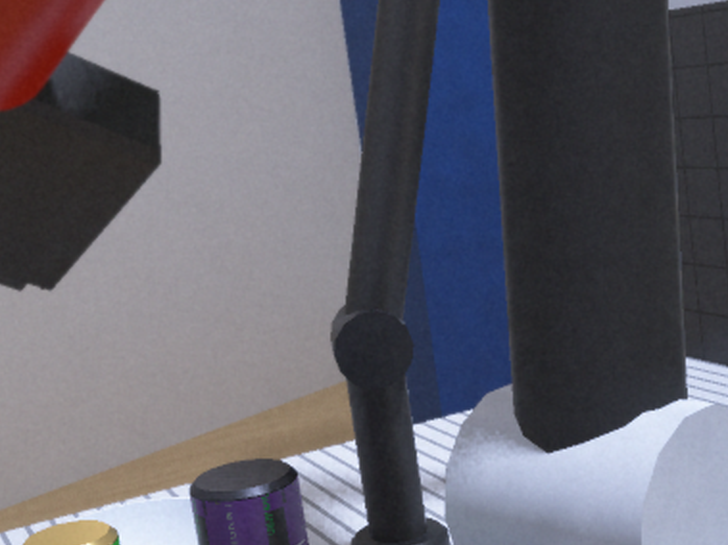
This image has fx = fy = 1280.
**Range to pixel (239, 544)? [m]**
0.735

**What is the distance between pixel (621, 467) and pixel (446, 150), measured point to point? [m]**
1.597

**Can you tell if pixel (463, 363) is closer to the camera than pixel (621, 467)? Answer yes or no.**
No

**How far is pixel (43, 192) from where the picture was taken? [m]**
0.311

